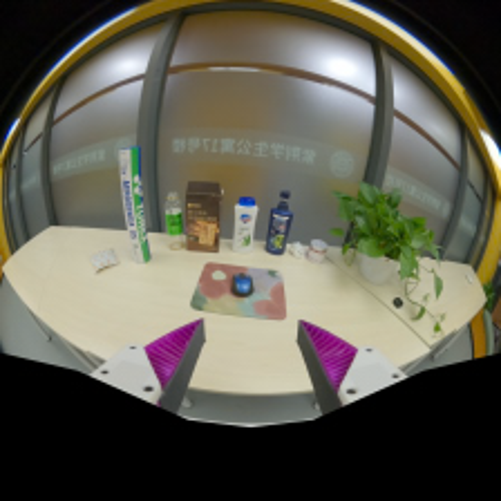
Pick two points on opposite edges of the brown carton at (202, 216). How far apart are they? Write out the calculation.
Physical span ≈ 10.8 cm
Endpoints: (186, 216), (218, 216)
Span in pixels = 218 − 186 = 32 px
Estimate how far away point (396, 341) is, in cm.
41.1
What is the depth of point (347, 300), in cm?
56.0
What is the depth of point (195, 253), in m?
0.695
